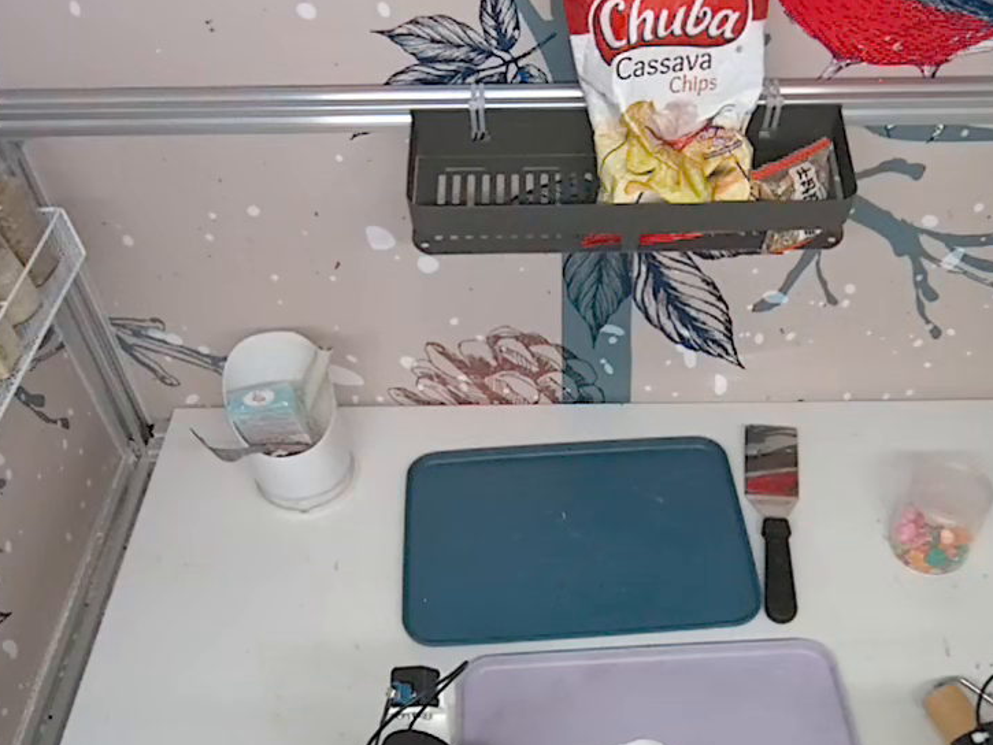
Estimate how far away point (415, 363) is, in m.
1.219
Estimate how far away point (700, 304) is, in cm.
117.6
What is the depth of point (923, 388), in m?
1.250
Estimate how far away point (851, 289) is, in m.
1.167
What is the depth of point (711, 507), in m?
1.135
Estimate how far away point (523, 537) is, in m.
1.108
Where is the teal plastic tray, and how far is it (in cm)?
(528, 541), 110.6 cm
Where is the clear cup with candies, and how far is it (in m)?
(944, 504), 1.031 m
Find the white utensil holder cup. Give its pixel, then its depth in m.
(317, 477), 1.114 m
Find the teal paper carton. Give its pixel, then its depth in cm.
(271, 417), 106.3 cm
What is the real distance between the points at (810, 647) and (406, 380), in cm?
58.0
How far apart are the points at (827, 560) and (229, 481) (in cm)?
69.5
